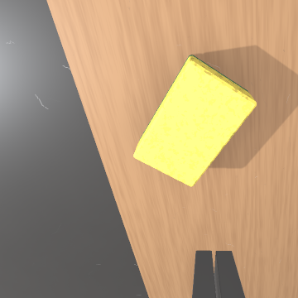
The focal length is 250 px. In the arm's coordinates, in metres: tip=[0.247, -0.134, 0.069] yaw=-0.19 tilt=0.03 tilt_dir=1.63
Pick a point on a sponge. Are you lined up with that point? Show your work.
Sponge: at (194, 122)
Where the gripper would land: (201, 138)
Gap right in the picture ~ -0.006 m
Gap up in the picture ~ 0.015 m
Picture right, in the arm's axes = (cos(yaw), sin(yaw)) = (cos(-0.19), sin(-0.19)) = (0.982, -0.189)
Picture up, in the arm's axes = (-sin(yaw), cos(yaw)) = (0.189, 0.982)
Move = gap right * picture right + gap up * picture up = -0.006 * (0.982, -0.189) + 0.015 * (0.189, 0.982) = (-0.003, 0.016) m
Target = tip + move = (0.247, -0.134) + (-0.003, 0.016) = (0.244, -0.118) m
Length of the move = sqrt((-0.003)**2 + 0.016**2) = 0.016 m
Lined up (within 0.02 m)? 0.016 < 0.02, so yes
